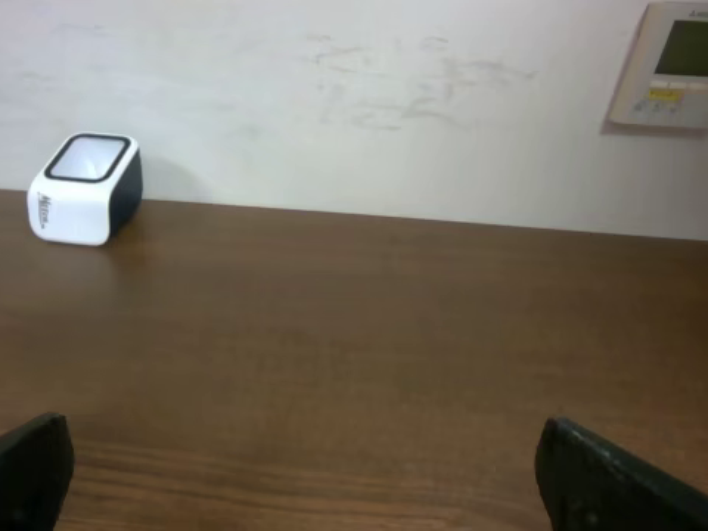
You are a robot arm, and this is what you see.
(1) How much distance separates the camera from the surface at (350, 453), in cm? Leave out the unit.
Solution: 30.0
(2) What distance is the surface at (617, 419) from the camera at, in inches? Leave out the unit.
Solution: 14.1
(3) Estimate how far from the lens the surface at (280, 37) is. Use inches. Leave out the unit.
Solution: 20.7
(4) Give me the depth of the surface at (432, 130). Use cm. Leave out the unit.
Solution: 58.4
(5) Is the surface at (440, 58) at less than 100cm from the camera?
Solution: yes
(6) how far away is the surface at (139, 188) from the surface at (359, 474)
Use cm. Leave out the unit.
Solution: 43.4
